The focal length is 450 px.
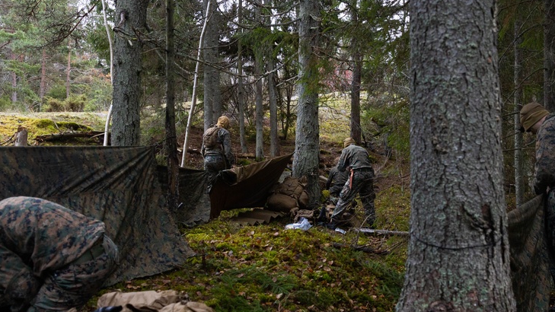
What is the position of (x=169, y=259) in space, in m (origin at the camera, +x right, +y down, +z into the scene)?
(-1.32, 1.27, 5.37)

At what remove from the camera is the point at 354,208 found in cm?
868

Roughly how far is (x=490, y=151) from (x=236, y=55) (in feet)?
47.3

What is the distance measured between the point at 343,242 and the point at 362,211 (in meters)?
2.28

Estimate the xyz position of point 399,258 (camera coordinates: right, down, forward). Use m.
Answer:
(1.75, 1.48, 6.40)

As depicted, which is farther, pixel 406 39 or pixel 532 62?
pixel 532 62

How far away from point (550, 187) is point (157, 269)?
4.49 meters

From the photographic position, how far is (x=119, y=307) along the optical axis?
2770 mm

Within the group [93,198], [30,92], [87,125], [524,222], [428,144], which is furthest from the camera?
[30,92]

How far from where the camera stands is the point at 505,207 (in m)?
2.74

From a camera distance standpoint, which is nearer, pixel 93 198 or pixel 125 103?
pixel 93 198

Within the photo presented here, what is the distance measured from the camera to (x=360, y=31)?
6165 mm

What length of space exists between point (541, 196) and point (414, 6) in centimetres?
314

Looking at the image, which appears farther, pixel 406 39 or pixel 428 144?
pixel 406 39

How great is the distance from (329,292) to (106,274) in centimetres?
268

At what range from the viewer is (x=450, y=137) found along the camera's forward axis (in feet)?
8.66

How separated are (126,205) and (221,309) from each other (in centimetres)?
183

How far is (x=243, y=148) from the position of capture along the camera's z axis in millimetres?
16545

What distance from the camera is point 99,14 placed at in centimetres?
1248

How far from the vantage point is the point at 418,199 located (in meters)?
2.76

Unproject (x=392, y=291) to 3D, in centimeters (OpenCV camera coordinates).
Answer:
(144, 169, 555)

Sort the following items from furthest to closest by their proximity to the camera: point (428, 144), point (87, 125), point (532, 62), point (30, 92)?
point (30, 92) > point (87, 125) > point (532, 62) > point (428, 144)

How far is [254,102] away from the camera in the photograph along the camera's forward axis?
1795 cm
